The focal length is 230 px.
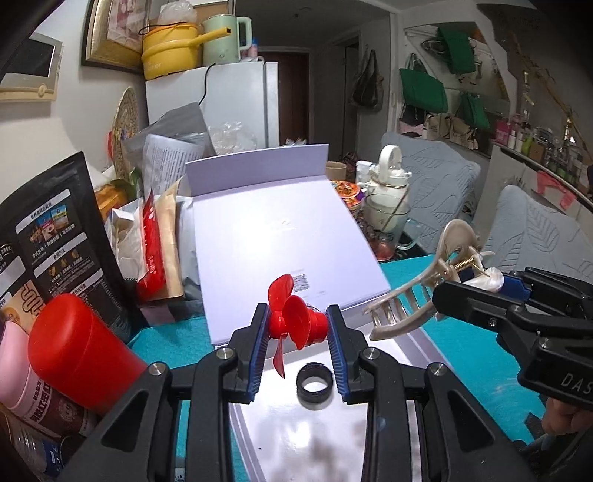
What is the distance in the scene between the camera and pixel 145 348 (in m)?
0.245

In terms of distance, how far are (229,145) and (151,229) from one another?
36.1 centimetres

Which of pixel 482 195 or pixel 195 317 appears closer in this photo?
pixel 195 317

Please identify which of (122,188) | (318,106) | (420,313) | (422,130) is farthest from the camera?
(318,106)

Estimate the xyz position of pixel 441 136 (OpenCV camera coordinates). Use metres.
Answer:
(1.415, -1.102, 1.657)

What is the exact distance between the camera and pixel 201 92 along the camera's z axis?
0.622m

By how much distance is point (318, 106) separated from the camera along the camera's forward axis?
2953 millimetres

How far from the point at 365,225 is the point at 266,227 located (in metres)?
0.197

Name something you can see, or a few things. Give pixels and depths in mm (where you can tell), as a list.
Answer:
- black ring (315, 382)
- small red fan propeller (293, 321): 103 mm
- clip (415, 300)
- open white box (282, 237): 290 mm
- black snack bag (56, 241)
- pink bottle (19, 371)

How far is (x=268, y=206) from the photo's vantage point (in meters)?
0.317

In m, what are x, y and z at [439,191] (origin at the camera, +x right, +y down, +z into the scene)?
(0.451, -0.188, 0.590)

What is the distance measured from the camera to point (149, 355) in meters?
0.239

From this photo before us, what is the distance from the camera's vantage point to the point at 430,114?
4.543 ft

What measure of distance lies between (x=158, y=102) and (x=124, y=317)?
2.533 ft

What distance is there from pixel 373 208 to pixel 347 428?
343 mm

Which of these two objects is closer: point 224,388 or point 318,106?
point 224,388

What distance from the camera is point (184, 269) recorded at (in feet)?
0.963

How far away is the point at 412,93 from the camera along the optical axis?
4.006 ft
